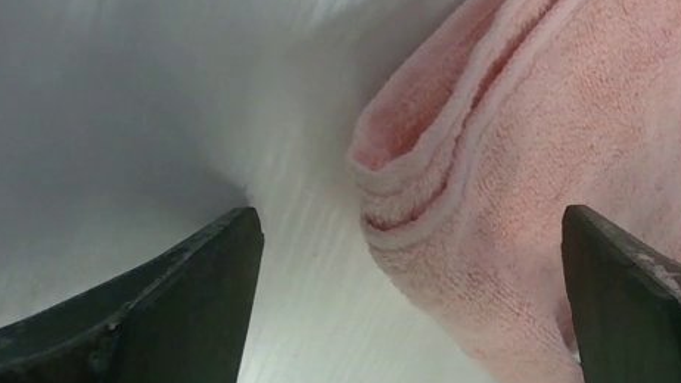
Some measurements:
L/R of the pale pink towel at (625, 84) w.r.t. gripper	right
